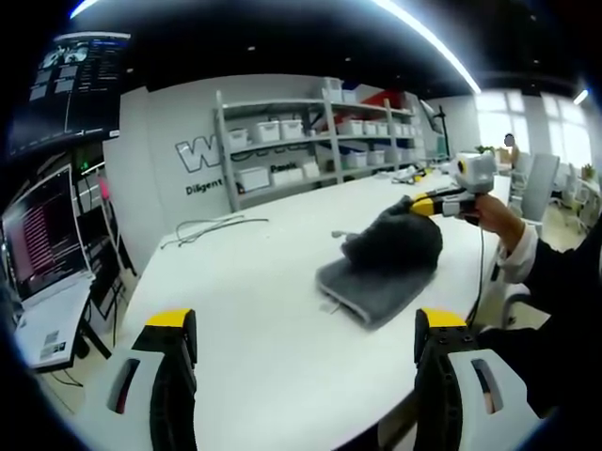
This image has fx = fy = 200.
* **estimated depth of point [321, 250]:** 51.8 centimeters
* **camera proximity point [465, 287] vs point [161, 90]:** Point [465, 287]
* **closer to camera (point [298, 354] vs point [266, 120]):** Point [298, 354]
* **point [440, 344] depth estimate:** 6.1 centimeters
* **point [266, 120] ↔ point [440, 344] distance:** 321.1 centimeters
